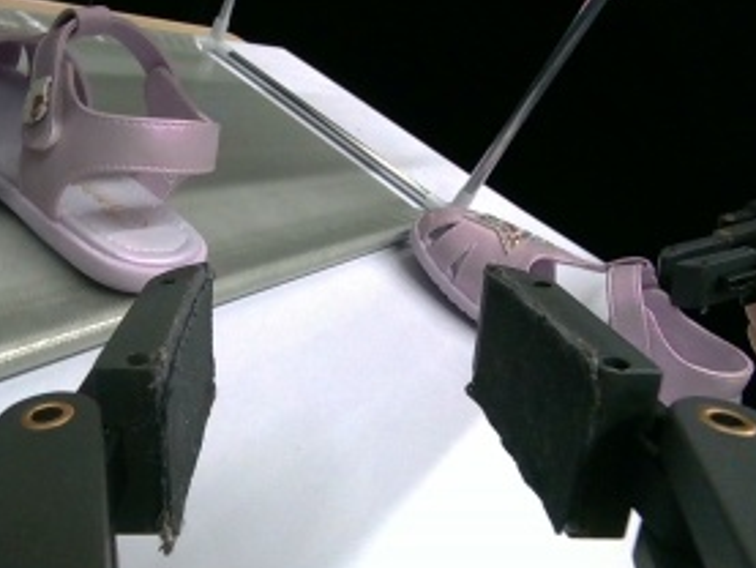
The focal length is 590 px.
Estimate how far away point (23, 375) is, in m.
0.17
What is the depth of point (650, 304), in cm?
28.0
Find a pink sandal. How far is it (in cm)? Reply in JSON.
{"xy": [83, 167], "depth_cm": 18.9}
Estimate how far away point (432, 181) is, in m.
0.47
